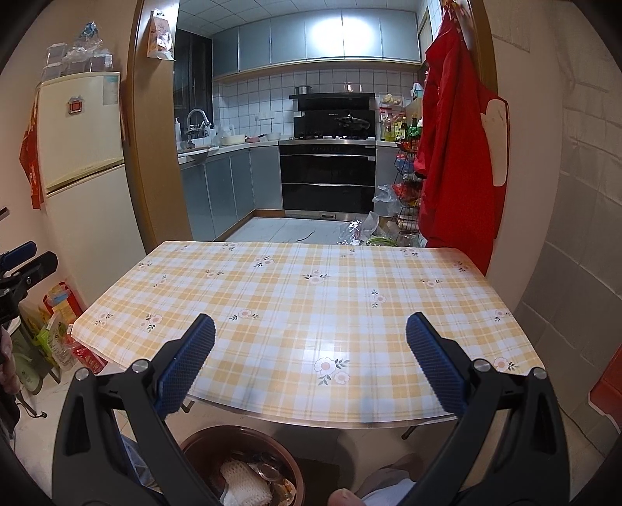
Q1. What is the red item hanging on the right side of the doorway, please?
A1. It appears to be a red apron or a similar cloth garment.

Q2. nearer the camera? the table near x=295, y=296 or the spot at x=446, y=400
A2. The spot at x=446, y=400.

Q3. Could you work out the distance between the spot at x=446, y=400 and the brown bin near x=202, y=439, in cm? Roughly is fine.
A3. 51 centimeters.

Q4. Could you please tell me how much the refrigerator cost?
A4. I can't tell from the photo.

Q5. What is the range offset of the spot at x=147, y=145 behind the spot at x=435, y=281, in cm? Roughly is fine.
A5. 33 centimeters.

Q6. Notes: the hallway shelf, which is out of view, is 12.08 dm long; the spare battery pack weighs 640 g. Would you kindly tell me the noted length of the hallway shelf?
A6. 12.08 dm

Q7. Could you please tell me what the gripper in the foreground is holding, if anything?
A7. Nothing; it's empty.

Q8. At what distance from the camera does the brown bin near x=202, y=439 appear, in cm? Roughly is fine.
A8. 33 centimeters.

